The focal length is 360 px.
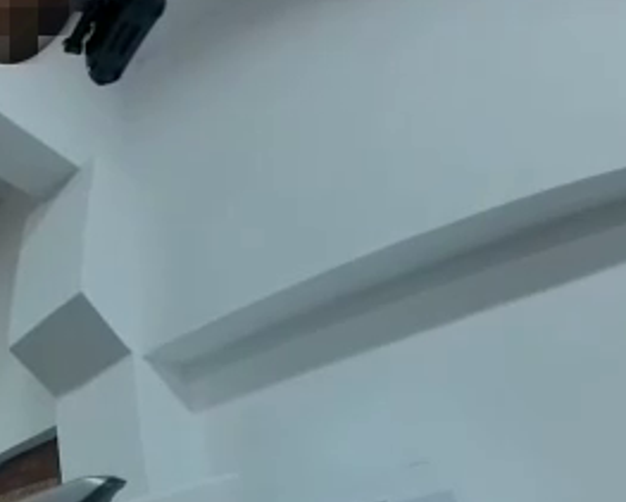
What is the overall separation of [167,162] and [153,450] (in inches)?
35.33

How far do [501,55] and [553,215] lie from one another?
48.0 cm

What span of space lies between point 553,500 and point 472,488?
0.176 metres

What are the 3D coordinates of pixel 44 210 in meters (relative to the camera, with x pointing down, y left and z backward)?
(-0.190, 0.899, -1.134)

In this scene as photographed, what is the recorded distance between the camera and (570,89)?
0.790m

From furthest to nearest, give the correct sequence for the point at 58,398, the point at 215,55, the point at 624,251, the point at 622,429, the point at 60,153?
the point at 215,55 > the point at 60,153 > the point at 58,398 > the point at 624,251 > the point at 622,429

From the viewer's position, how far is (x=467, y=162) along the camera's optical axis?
77.9cm

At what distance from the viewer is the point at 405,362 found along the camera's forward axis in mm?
766

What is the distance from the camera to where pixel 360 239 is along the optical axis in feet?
2.567

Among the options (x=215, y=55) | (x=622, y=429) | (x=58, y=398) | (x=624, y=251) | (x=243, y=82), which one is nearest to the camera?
(x=622, y=429)

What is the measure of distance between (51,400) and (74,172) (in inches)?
29.77

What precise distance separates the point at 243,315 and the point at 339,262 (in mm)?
262

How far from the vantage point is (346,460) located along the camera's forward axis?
2.314 ft

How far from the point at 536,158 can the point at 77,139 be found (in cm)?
134.4

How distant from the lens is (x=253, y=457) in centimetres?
79.3

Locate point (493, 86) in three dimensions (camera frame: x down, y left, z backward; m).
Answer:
(-0.440, -0.435, -0.870)

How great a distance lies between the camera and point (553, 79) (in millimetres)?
822

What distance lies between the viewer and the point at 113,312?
2.875 ft

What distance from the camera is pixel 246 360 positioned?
3.057ft

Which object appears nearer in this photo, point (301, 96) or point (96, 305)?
point (96, 305)

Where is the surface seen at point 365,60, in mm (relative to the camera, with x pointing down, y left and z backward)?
(-576, -143, -1091)

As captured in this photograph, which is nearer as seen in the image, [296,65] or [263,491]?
[263,491]
